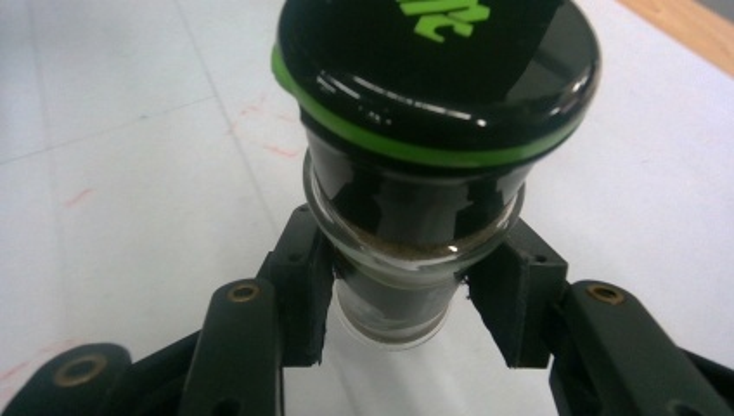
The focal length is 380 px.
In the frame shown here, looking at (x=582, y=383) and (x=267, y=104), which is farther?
(x=267, y=104)

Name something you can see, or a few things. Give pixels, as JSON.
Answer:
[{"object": "small glass jar", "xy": [416, 226]}]

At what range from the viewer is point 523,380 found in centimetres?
14.6

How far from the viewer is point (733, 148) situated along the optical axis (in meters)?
0.207

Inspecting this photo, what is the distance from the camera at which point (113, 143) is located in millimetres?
203

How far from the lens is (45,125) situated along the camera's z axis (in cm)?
20.8

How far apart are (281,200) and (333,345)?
75 mm

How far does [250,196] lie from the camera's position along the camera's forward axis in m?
0.188

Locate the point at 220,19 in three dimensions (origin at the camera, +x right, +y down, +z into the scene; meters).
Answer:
(-0.101, -0.130, 0.260)

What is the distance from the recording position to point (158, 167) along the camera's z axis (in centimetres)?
19.5

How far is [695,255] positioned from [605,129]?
80mm

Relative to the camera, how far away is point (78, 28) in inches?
9.86

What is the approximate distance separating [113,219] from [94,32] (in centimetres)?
15.4

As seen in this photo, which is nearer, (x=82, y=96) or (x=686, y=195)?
(x=686, y=195)

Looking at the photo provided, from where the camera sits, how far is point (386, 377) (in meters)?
0.147

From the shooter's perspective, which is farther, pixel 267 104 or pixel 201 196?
pixel 267 104

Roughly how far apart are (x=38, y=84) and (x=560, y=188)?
304 millimetres

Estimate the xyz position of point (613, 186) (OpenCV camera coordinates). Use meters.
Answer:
(0.128, -0.011, 0.194)
